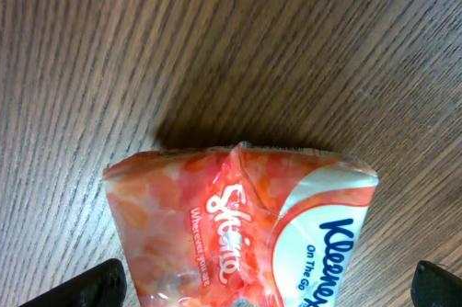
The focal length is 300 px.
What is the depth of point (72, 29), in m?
0.086
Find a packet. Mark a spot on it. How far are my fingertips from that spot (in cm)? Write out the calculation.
Where the fingertips would meet: at (268, 274), depth ≈ 9.5 cm
Packet: at (239, 217), depth ≈ 8.4 cm
Ahead = object depth - fingertip depth = 8.4 - 9.5 = -1.1 cm
Right of the fingertips ≈ -0.8 cm
Down from the fingertips ≈ -2.0 cm
Straight-line distance = sqrt(ahead^2 + right^2 + down^2) = sqrt((-1.1)^2 + (-0.8)^2 + (-2.0)^2) = 2.4 cm
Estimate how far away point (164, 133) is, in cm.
10.0
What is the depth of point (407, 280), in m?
0.130
